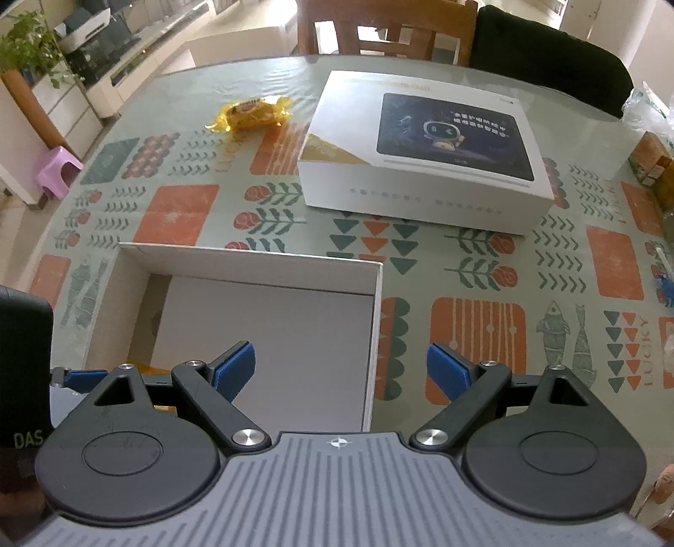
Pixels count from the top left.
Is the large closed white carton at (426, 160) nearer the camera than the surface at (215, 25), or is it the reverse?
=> The large closed white carton at (426, 160).
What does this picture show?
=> A gripper with two blue-tipped fingers is held over a table with a patterned cover, where there are an open box, a closed white box and a shiny yellow packet.
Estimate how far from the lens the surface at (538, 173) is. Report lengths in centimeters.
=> 26.0cm.
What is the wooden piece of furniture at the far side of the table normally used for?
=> Sitting on
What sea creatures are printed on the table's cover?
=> Fish
